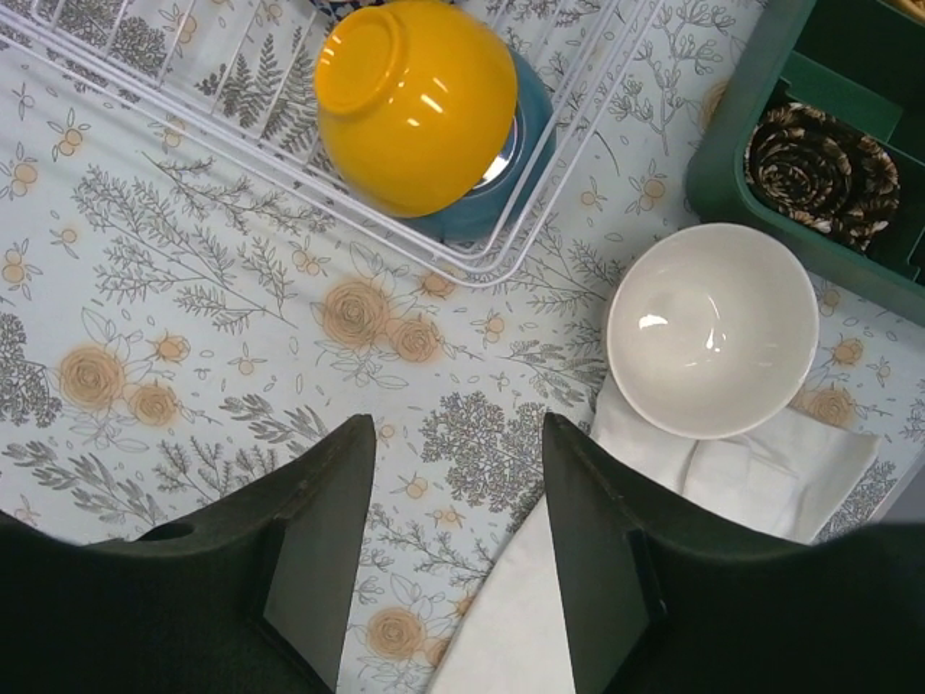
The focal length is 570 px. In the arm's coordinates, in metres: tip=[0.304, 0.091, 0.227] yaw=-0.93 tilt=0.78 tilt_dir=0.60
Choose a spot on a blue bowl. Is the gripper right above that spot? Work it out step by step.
Blue bowl: pixel (473, 216)
Where the gripper would land: (448, 351)
Offset right in the image: about 0.013 m
Offset up in the image: about 0.078 m
Image right, in the arm's axes = (cos(yaw), sin(yaw)) = (cos(-0.93), sin(-0.93)) = (0.598, -0.802)
Image up, in the arm's axes = (-sin(yaw), cos(yaw)) = (0.802, 0.598)
Move = offset right * image right + offset up * image up = 0.013 * (0.598, -0.802) + 0.078 * (0.802, 0.598) = (0.070, 0.036) m
New position = tip + move = (0.304, 0.091) + (0.070, 0.036) = (0.374, 0.127) m
Length of the move = sqrt(0.070^2 + 0.036^2) = 0.079 m
Lined up (within 0.02 m)? 0.079 >= 0.02, so no
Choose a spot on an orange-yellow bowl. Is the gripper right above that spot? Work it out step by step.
Orange-yellow bowl: pixel (415, 80)
Where the gripper would land: (448, 351)
Offset right in the image: about -0.015 m
Offset up in the image: about 0.132 m
Image right, in the arm's axes = (cos(yaw), sin(yaw)) = (cos(-0.93), sin(-0.93)) = (0.598, -0.802)
Image up, in the arm's axes = (-sin(yaw), cos(yaw)) = (0.802, 0.598)
Move = offset right * image right + offset up * image up = -0.015 * (0.598, -0.802) + 0.132 * (0.802, 0.598) = (0.097, 0.091) m
New position = tip + move = (0.304, 0.091) + (0.097, 0.091) = (0.401, 0.182) m
Length of the move = sqrt(0.097^2 + 0.091^2) = 0.133 m
Lined up (within 0.02 m)? 0.133 >= 0.02, so no
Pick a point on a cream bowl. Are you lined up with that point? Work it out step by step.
Cream bowl: pixel (711, 339)
Where the gripper would land: (448, 351)
Offset right in the image: about 0.170 m
Offset up in the image: about 0.008 m
Image right, in the arm's axes = (cos(yaw), sin(yaw)) = (cos(-0.93), sin(-0.93)) = (0.598, -0.802)
Image up, in the arm's axes = (-sin(yaw), cos(yaw)) = (0.802, 0.598)
Move = offset right * image right + offset up * image up = 0.170 * (0.598, -0.802) + 0.008 * (0.802, 0.598) = (0.108, -0.132) m
New position = tip + move = (0.304, 0.091) + (0.108, -0.132) = (0.412, -0.041) m
Length of the move = sqrt(0.108^2 + (-0.132)^2) = 0.171 m
Lined up (within 0.02 m)? 0.171 >= 0.02, so no
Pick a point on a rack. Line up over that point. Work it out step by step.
Rack: pixel (104, 46)
Where the gripper would land: (448, 351)
Offset right in the image: about -0.201 m
Offset up in the image: about 0.181 m
Image right, in the arm's axes = (cos(yaw), sin(yaw)) = (cos(-0.93), sin(-0.93)) = (0.598, -0.802)
Image up, in the arm's axes = (-sin(yaw), cos(yaw)) = (0.802, 0.598)
Move = offset right * image right + offset up * image up = -0.201 * (0.598, -0.802) + 0.181 * (0.802, 0.598) = (0.025, 0.269) m
New position = tip + move = (0.304, 0.091) + (0.025, 0.269) = (0.329, 0.360) m
Length of the move = sqrt(0.025^2 + 0.269^2) = 0.270 m
Already lined up (within 0.02 m)? 0.270 >= 0.02, so no
